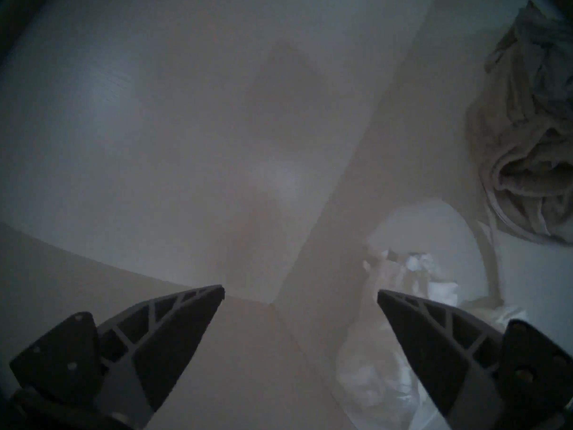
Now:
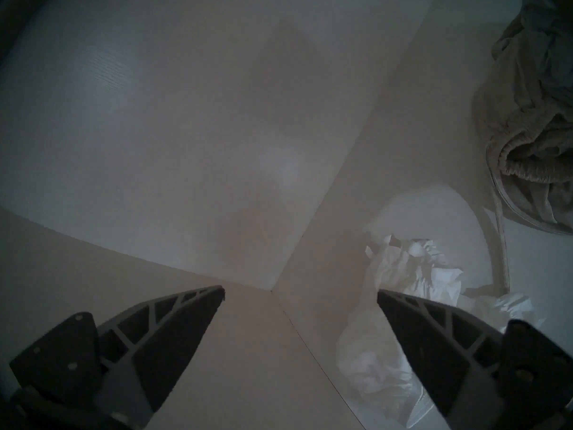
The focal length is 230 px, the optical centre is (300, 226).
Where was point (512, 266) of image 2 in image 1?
[507, 278]
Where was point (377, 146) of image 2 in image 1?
[373, 161]
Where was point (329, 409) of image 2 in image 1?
[330, 423]
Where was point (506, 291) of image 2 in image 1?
[502, 303]
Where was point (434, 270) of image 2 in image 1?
[431, 284]
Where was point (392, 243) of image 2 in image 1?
[389, 258]
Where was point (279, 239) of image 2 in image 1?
[278, 253]
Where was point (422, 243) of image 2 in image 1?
[419, 257]
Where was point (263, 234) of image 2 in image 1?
[262, 248]
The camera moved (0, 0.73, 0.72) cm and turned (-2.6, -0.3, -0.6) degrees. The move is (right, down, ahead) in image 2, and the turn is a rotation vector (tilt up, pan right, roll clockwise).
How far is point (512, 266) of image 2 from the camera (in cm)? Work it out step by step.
In image 1: (507, 278)
Lens distortion: too large to triangulate
Depth ≈ 22.4 cm
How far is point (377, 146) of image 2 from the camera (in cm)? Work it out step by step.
In image 1: (373, 161)
Lens distortion: small
With the camera's turn undone = (373, 161) rotated by (2.6, 0.3, 0.6) degrees = (376, 150)
Disparity in y = 150 - 146 = 4 px, too small to triangulate
Depth ≈ 44.8 cm
